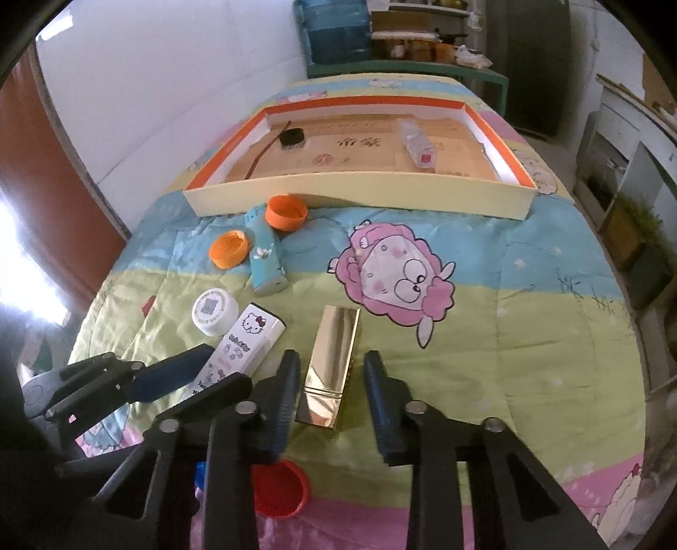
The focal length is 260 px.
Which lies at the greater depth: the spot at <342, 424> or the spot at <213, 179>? The spot at <213, 179>.
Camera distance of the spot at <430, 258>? Around 6.3 inches.
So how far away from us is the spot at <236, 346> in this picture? The camera is 5.2 inches from the spot at <236, 346>.
